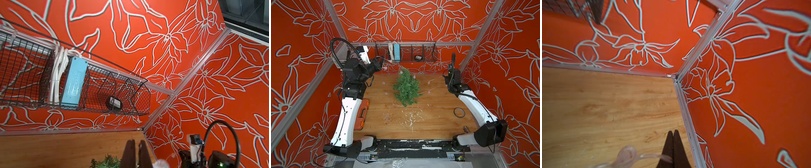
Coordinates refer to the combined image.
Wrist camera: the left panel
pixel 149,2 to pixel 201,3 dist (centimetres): 29.5
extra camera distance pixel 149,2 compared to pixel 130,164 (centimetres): 37.2
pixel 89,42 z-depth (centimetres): 44.5
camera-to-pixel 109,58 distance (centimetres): 52.2
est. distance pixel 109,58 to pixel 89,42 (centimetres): 10.5
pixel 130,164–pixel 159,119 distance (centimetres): 98.4
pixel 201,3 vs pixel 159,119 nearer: pixel 201,3
